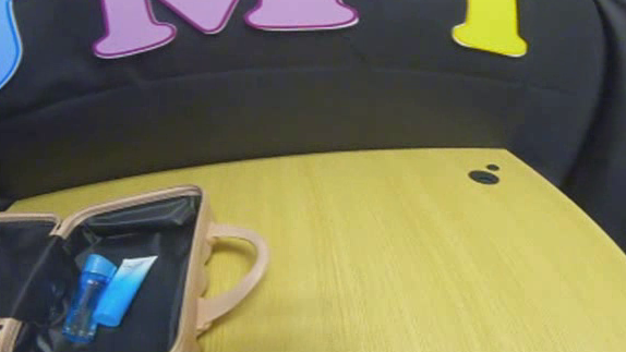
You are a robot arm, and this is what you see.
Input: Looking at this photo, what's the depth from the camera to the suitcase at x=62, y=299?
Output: 28.3 cm
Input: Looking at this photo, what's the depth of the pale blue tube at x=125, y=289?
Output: 30.4 cm
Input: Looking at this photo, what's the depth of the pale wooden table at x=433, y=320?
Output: 28.7 cm
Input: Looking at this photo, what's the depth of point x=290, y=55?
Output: 46.8 cm
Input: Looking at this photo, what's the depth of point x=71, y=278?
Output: 31.0 cm
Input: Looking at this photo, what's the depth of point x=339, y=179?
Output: 54.5 cm
